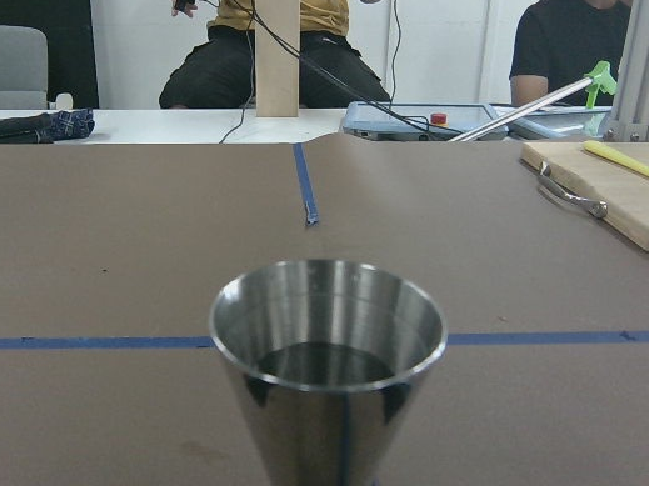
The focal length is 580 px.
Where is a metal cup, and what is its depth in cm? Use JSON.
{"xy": [328, 342], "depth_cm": 14.0}
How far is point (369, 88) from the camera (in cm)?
145.7
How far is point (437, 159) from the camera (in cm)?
62.5
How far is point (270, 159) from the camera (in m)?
0.63
